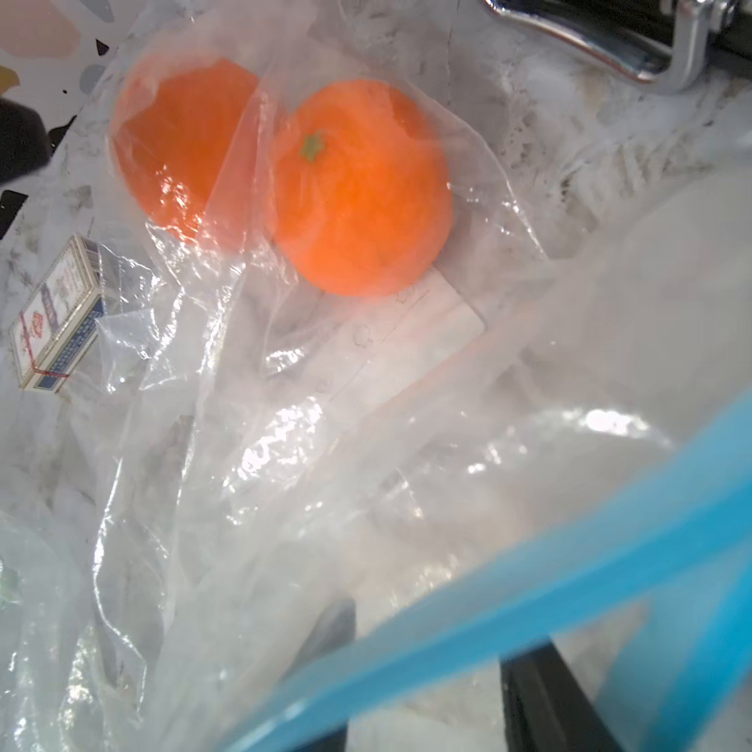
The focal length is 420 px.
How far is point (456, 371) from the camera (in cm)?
16.3
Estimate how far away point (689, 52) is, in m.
0.127
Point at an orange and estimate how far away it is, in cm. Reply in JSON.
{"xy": [363, 197], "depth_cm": 15.1}
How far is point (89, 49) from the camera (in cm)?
41.2
